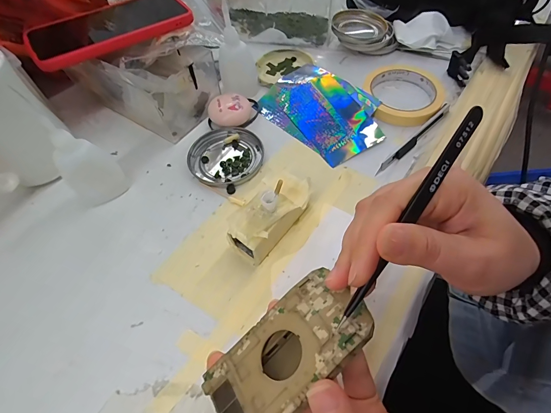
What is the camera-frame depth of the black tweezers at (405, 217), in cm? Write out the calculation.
Edges: (481, 107), (339, 324)
Physical size across the view: about 13.3 cm
Size in pixels = sqrt((481 - 339)^2 + (324 - 107)^2) = 259 px
Focal length: about 320 px
Distance from the camera = focal length * physical size / size in pixels = 320 * 13.3 / 259 = 16.4 cm
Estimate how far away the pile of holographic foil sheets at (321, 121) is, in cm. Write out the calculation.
Edges: (281, 75), (375, 144)
Physical size across the view: about 14.0 cm
Size in pixels = sqrt((375 - 281)^2 + (144 - 75)^2) = 117 px
Distance from the camera = focal length * physical size / size in pixels = 320 * 14.0 / 117 = 38.3 cm
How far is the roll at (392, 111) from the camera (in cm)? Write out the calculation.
Edges: (363, 88), (444, 88)
Physical size across the view: about 10.1 cm
Size in pixels = 444 - 363 = 81 px
Distance from the camera = focal length * physical size / size in pixels = 320 * 10.1 / 81 = 39.9 cm
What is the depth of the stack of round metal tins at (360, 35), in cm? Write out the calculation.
Edges: (331, 23), (396, 40)
Physical size across the view: about 9.8 cm
Size in pixels = sqrt((396 - 331)^2 + (40 - 23)^2) = 67 px
Distance from the camera = focal length * physical size / size in pixels = 320 * 9.8 / 67 = 46.8 cm
